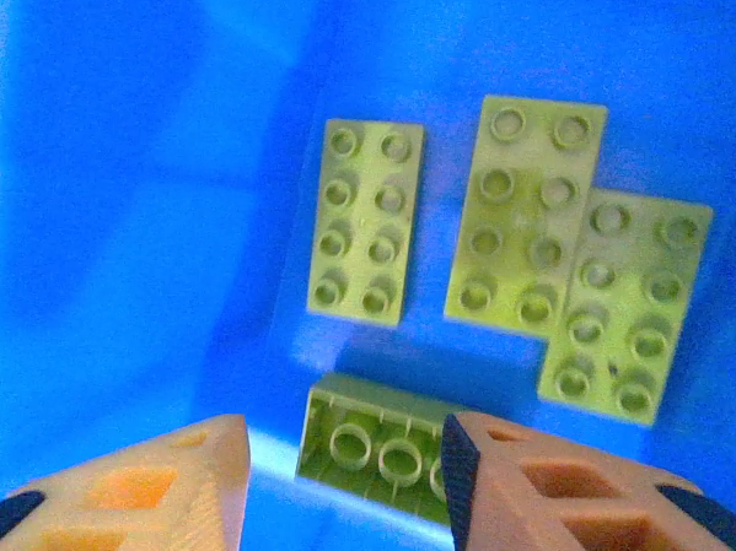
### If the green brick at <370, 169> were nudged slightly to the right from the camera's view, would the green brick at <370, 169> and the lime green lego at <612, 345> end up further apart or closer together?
closer together

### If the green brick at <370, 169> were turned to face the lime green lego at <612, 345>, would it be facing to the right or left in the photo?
right

